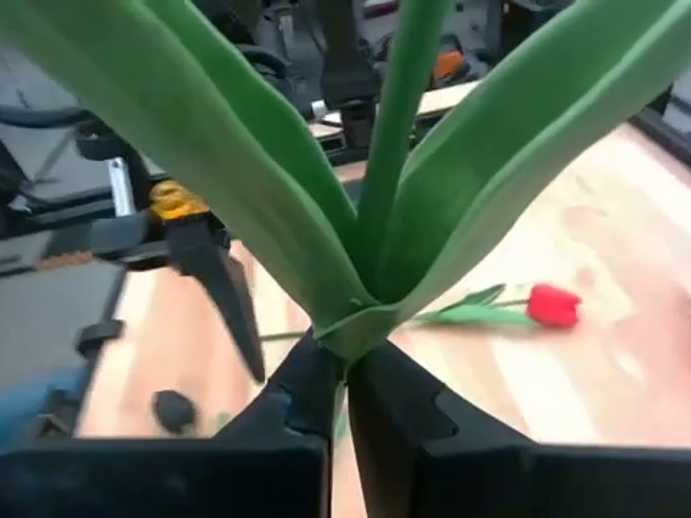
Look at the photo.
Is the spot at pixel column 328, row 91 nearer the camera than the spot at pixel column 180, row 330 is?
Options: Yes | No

No

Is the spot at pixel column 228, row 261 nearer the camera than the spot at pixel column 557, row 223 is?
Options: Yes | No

Yes

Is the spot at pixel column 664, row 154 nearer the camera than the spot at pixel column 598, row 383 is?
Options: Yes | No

No

